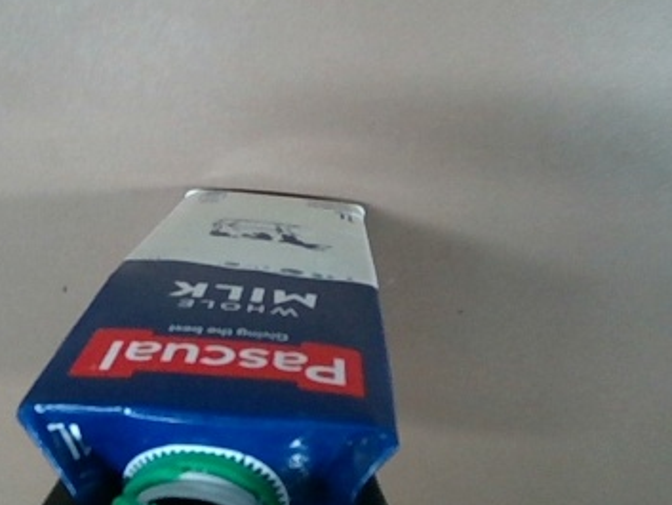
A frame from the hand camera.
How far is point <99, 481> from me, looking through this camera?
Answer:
That's 130 mm.
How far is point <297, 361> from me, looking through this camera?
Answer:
That's 147 mm.
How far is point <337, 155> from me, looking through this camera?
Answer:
That's 312 mm.
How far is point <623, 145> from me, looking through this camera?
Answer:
That's 319 mm.
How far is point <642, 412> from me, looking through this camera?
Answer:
That's 349 mm.
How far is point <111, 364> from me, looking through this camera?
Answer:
That's 136 mm.
